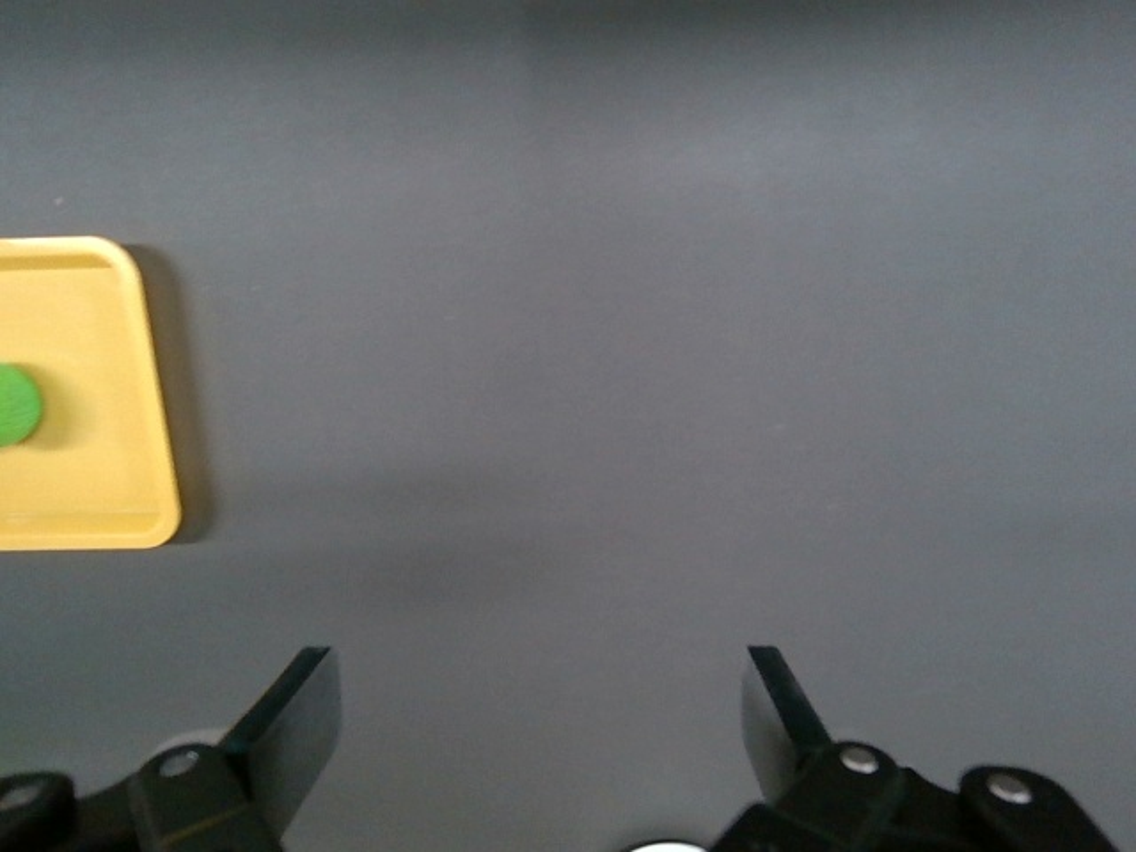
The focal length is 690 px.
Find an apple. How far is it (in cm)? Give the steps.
Pixel: (16, 402)
Endpoints: (22, 370), (22, 441)
Size in pixels = 441 - 370 = 71 px
Physical size ≈ 6.1 cm
Distance from the camera = focal length * physical size / size in pixels = 690 * 6.1 / 71 = 59.3 cm
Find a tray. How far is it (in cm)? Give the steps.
Pixel: (89, 480)
Endpoints: (92, 236), (92, 549)
Size in pixels = 549 - 236 = 313 px
Physical size ≈ 26.9 cm
Distance from the camera = focal length * physical size / size in pixels = 690 * 26.9 / 313 = 59.3 cm
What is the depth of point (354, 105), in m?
0.54
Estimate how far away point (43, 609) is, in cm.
64.8
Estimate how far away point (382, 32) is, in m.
0.52
